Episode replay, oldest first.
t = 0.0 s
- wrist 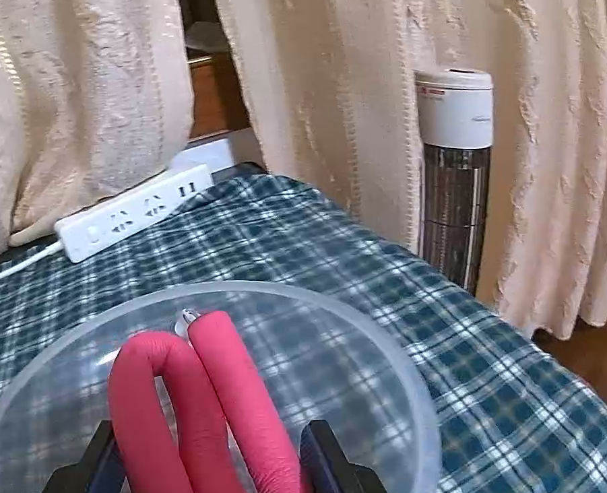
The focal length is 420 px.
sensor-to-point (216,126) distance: 21.7 inches
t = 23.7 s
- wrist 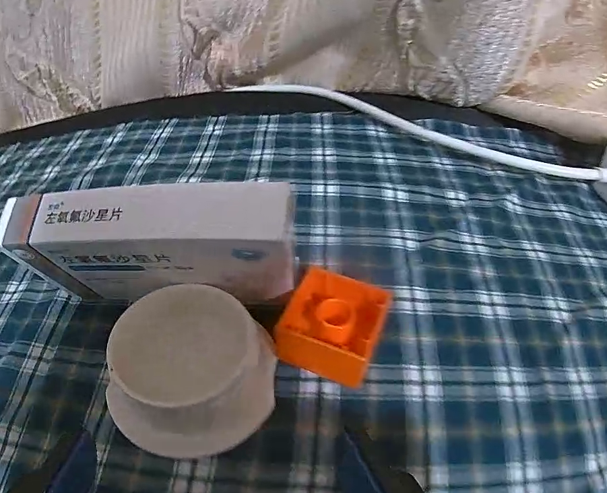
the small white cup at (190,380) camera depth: 4.6 inches
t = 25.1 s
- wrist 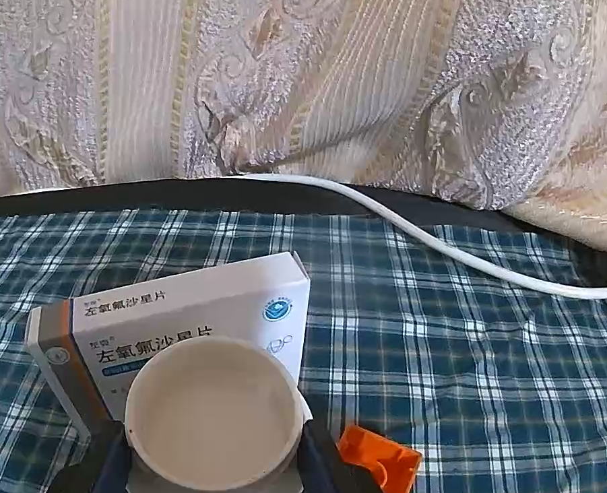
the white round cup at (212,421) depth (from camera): 4.2 inches
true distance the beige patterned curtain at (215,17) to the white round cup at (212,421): 9.5 inches
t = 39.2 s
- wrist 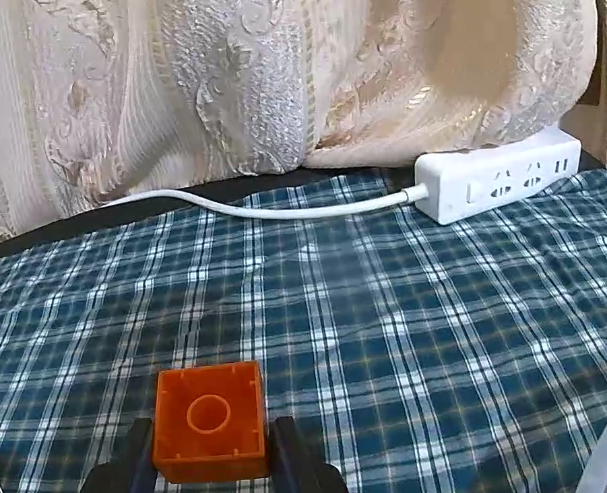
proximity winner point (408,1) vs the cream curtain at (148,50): the cream curtain at (148,50)
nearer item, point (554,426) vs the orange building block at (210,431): the orange building block at (210,431)
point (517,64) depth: 9.2 inches
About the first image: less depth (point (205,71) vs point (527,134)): point (205,71)
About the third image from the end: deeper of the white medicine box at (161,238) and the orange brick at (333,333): the orange brick
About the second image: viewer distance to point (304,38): 11.1 inches
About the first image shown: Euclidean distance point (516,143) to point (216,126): 20.9 inches
